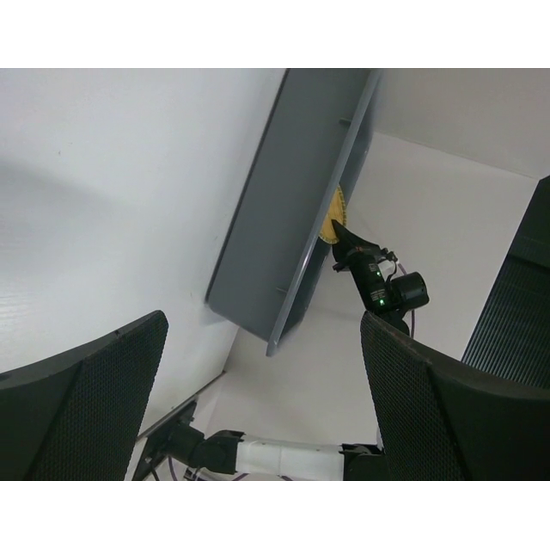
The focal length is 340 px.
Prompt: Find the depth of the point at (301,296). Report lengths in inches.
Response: 33.4 inches.

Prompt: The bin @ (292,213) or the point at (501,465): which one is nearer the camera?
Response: The point at (501,465).

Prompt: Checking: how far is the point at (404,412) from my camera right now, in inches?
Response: 3.7 inches.

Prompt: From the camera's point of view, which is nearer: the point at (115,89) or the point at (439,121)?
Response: The point at (115,89).

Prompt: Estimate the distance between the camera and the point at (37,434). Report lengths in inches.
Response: 2.7 inches.

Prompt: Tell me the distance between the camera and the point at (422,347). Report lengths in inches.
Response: 3.9 inches.

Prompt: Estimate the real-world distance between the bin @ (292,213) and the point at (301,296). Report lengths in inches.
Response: 14.0 inches.

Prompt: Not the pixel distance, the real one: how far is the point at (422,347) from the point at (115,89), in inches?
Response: 10.9 inches.

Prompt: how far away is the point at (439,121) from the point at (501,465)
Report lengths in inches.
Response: 29.8 inches.

